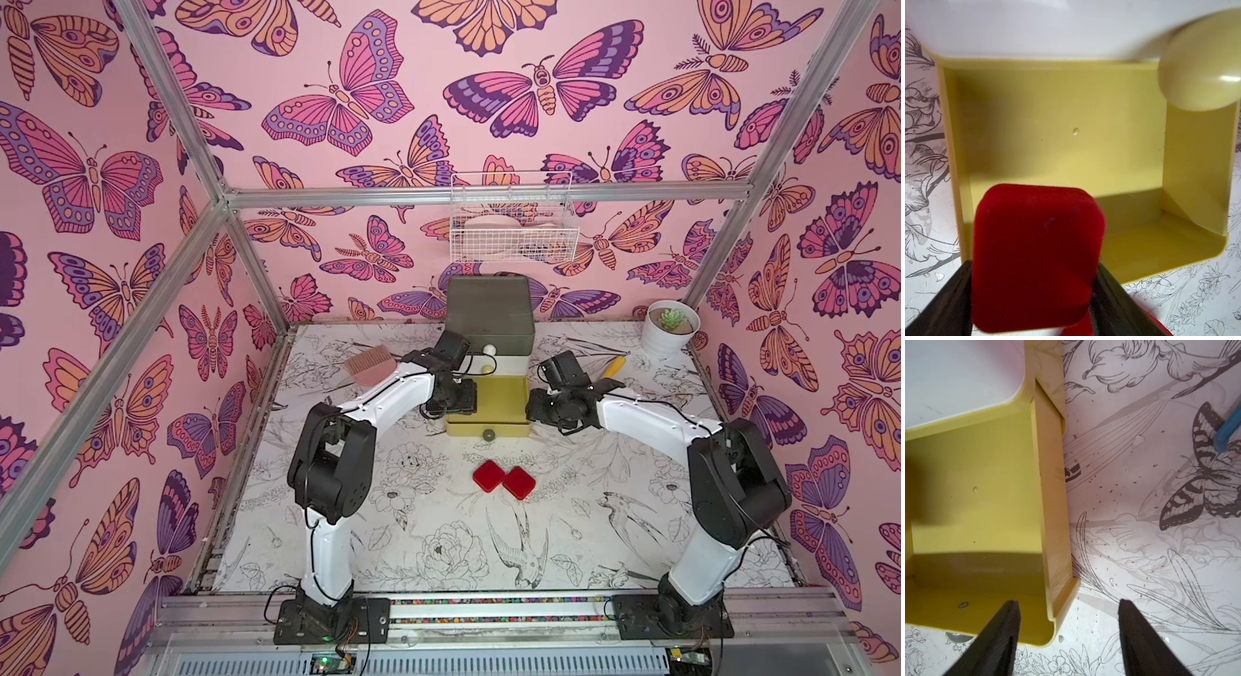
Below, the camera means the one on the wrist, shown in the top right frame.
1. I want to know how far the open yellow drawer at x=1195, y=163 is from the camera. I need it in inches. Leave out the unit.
7.2
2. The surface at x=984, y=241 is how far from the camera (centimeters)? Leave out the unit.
6.5
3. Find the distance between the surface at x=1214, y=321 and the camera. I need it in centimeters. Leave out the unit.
29.5
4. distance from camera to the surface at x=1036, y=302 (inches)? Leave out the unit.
3.0
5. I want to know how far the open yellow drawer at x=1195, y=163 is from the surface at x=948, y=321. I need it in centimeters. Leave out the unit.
19.6
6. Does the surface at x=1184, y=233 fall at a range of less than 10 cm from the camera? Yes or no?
no
